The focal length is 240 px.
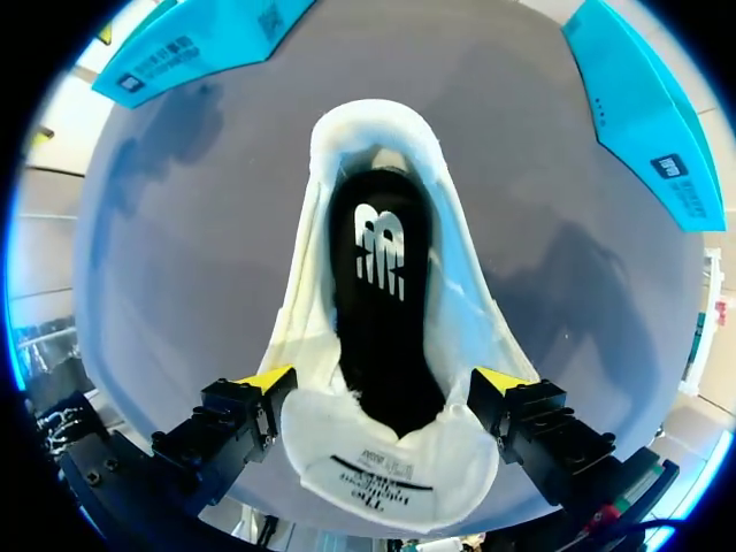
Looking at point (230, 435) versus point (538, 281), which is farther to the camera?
point (538, 281)

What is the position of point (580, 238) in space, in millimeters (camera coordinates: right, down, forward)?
(199, -45, 183)

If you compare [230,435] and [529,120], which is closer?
[230,435]

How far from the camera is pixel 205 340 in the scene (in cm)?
19.3

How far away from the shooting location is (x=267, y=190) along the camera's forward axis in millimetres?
180

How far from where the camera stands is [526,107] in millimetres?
170

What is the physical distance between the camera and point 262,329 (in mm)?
191

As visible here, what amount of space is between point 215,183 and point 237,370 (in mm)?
185

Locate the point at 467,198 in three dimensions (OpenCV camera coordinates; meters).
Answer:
(0.068, -0.069, 0.181)

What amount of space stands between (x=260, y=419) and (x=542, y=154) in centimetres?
28.5

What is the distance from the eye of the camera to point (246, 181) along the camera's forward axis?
0.179 metres

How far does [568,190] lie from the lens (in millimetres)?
179

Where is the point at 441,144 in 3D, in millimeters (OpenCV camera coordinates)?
(48, -117, 176)

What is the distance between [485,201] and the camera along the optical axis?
0.181 metres

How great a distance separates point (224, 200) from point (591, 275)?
37.4 centimetres

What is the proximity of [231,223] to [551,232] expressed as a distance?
0.293 metres

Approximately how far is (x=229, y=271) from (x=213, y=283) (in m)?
0.024

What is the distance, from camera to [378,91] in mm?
171

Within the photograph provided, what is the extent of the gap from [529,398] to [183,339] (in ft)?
0.987

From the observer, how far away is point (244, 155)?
0.176m
